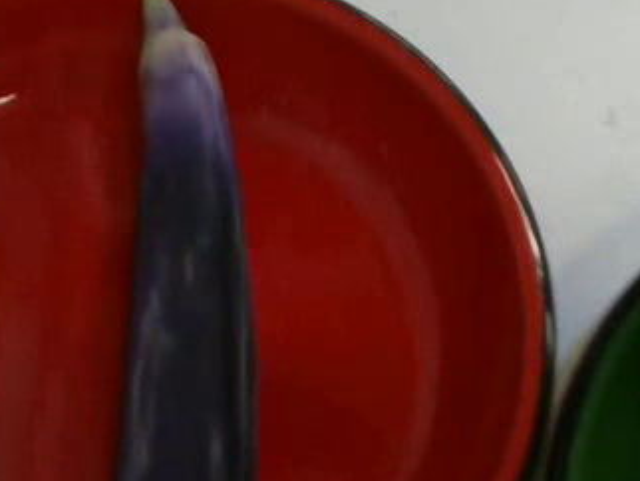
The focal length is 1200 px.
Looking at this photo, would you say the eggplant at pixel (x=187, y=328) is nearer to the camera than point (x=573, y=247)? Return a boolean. True
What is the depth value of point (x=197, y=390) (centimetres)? 30.8 centimetres.
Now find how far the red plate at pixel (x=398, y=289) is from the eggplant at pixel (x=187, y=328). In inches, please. 2.9 inches.
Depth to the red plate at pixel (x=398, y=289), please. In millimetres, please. 360 millimetres.
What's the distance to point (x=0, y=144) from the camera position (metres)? 0.385 metres.
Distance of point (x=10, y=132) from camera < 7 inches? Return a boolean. False
